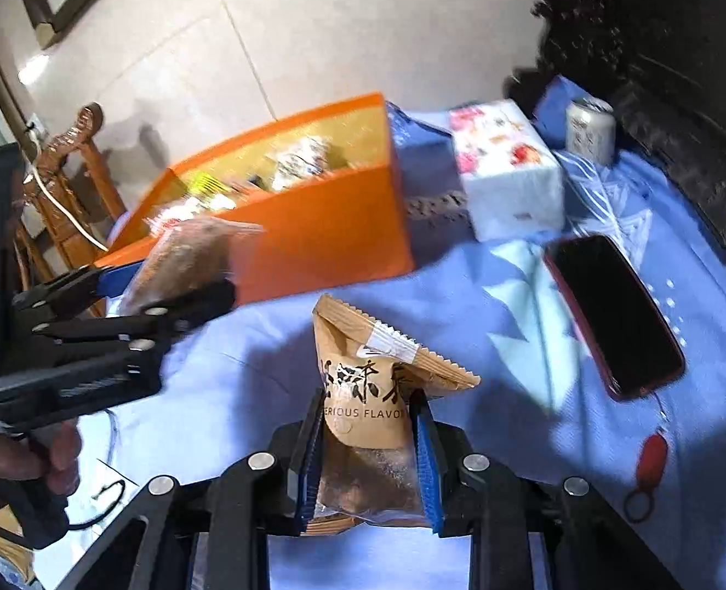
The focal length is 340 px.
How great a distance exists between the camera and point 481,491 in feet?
0.21

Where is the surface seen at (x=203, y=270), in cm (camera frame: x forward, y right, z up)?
(16.2, -8.3, 1.4)

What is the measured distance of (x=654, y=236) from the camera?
23.9cm

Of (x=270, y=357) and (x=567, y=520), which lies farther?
(x=270, y=357)

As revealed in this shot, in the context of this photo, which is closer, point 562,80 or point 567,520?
point 567,520

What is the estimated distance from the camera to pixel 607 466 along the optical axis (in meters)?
0.15

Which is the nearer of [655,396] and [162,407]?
[655,396]

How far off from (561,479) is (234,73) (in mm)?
677

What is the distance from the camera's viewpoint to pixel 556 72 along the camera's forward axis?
31.9 cm

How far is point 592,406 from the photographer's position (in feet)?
0.60

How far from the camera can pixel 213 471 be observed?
0.23 meters

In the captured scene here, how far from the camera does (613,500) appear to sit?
137mm

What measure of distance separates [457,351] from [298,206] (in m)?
0.16

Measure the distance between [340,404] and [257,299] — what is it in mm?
257

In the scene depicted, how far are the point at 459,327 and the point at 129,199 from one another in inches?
33.60

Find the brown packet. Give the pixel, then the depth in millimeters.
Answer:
[369, 406], 102 millimeters

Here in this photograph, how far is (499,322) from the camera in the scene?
0.791 feet

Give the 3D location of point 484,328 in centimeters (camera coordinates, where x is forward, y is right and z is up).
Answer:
(24.3, 9.2, -2.5)
